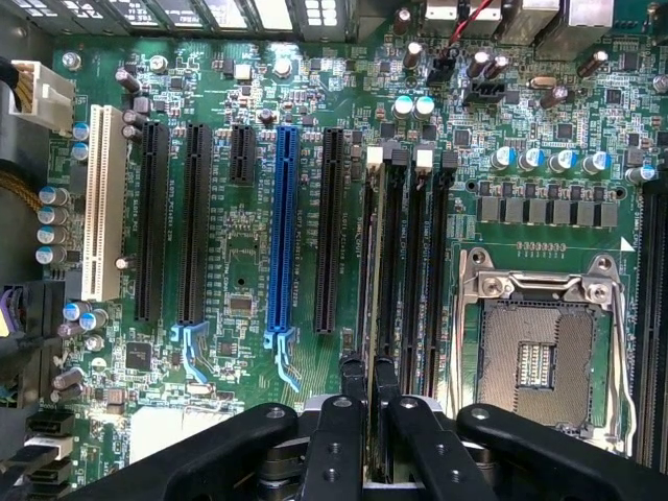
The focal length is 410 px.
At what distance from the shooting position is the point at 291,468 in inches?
3.89

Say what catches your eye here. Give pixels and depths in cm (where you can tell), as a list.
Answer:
- white latch (373, 156): 16.9 cm
- motherboard (240, 260): 19.0 cm
- bare CPU socket (544, 349): 18.2 cm
- ram (371, 331)

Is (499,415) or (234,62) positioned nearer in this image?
(499,415)

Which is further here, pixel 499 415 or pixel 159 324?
pixel 159 324

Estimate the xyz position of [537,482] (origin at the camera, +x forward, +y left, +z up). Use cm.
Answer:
(8.9, -4.5, -5.0)

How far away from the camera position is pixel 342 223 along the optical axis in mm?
187

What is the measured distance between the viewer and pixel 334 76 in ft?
0.61

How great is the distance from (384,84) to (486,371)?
13.8 centimetres

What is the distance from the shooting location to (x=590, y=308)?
18.0 cm

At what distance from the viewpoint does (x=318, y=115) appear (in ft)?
0.62

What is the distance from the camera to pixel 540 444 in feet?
0.29

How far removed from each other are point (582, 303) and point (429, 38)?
13.8cm

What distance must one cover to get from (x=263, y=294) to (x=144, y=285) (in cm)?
5.3

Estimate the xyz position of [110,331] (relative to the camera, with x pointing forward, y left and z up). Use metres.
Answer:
(0.192, 0.105, -0.036)

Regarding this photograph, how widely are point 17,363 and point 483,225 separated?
19.0cm

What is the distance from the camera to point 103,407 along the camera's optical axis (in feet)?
0.63

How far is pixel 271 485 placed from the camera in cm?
9.7
